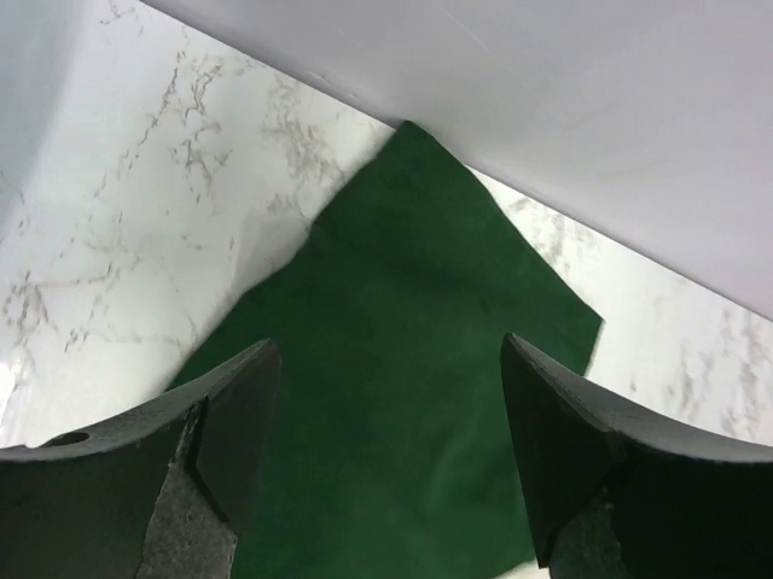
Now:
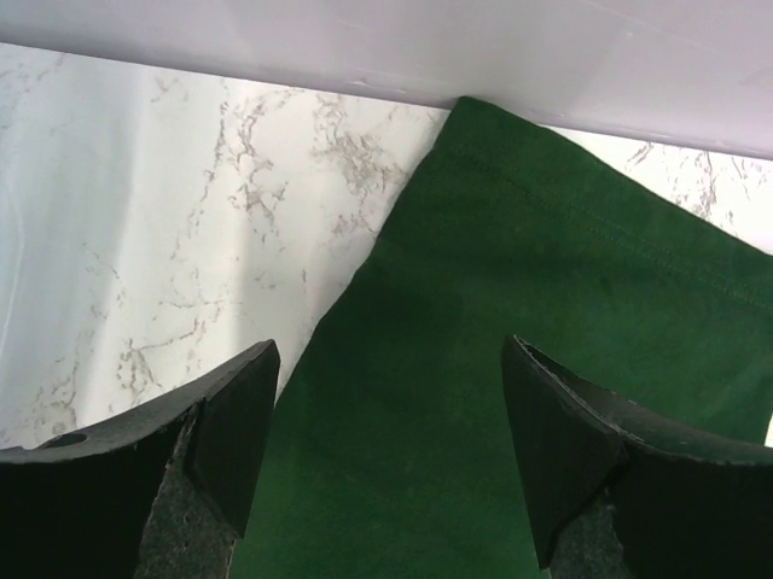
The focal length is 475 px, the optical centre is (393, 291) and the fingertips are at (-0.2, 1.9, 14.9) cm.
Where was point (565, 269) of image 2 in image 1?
[457, 286]
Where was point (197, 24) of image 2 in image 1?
out of view
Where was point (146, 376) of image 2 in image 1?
[40, 316]
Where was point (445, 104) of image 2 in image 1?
[389, 121]
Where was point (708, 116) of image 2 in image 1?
[571, 190]
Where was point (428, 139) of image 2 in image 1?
[368, 147]
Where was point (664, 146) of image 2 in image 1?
[536, 202]
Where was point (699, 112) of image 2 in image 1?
[567, 185]
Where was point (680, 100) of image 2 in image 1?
[559, 174]
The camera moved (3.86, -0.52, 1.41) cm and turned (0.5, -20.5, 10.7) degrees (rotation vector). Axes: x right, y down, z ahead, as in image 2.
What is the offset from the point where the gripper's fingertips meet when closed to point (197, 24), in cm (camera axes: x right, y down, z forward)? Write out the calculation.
Match in image 1: out of view, so can't triangulate
Estimated depth ≈ 16.2 cm
Right of the camera = (x - centre x) × depth / focal length = (197 - 393) × 16.2 / 475 = -6.7 cm
Down from the camera = (y - centre y) × depth / focal length = (24 - 291) × 16.2 / 475 = -9.1 cm
From the fingertips = (right, down, depth) - fingertips = (-6.7, -9.1, 16.2) - (-0.2, 1.9, 14.9) = (-6.5, -11.0, 1.3) cm
Between the fingers? no
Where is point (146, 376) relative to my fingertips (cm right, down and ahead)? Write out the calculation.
Match in image 1: (40, 316)
Lens distortion: small
With the camera's turn undone = (40, 316) rotated by (-0.5, 20.5, -10.7) degrees = (264, 356)
Shift in x = 264 - 146 = 118 px
Pixels from centre = 264 - 393 = -129 px
Depth = (focal length × move right - pixels from centre × move ahead) / shift = (475 × 3.86 - (-129) × 1.41) / 118 = (1833.5 - (-181.89)) / 118 = 2015.39 / 118 = 17.1 cm
Right of the camera = (x - centre x) × depth / focal length = (146 - 393) × 17.1 / 475 = -8.9 cm
Down from the camera = (y - centre y) × depth / focal length = (376 - 291) × 17.1 / 475 = 3.1 cm
From the fingertips = (right, down, depth) - fingertips = (-8.9, 3.1, 17.1) - (-0.2, 1.9, 14.9) = (-8.7, 1.2, 2.2) cm
Between the fingers? no
